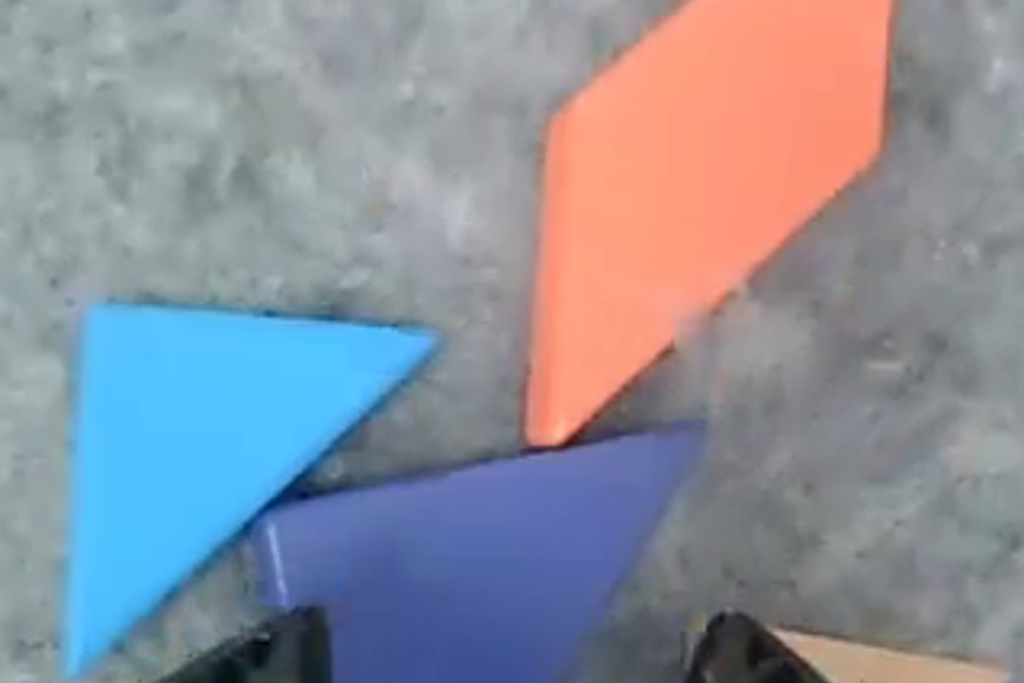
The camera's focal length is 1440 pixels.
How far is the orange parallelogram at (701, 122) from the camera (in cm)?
15.2
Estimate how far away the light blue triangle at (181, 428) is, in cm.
13.6
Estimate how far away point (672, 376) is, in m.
0.157
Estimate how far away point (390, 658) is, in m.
0.142
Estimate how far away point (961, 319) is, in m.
0.165
